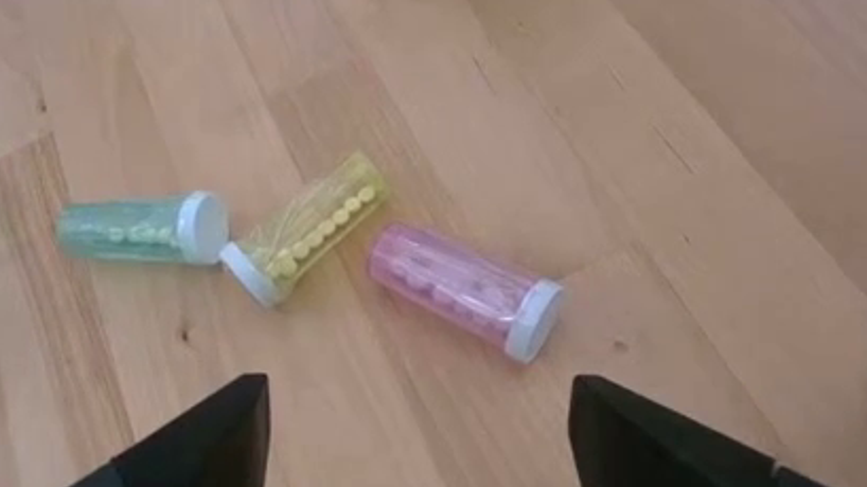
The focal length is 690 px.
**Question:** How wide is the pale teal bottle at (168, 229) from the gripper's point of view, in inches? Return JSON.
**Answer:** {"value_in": 0.9}

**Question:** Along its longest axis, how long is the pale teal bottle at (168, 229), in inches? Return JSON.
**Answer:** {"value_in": 2.7}

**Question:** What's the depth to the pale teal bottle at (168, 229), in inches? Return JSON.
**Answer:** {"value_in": 9.8}

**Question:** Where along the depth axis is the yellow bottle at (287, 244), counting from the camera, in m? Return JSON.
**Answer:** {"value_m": 0.246}

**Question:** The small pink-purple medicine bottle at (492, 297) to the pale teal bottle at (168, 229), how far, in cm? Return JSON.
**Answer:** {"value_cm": 11.9}

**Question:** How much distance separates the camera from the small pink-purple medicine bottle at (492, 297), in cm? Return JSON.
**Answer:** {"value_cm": 21.7}

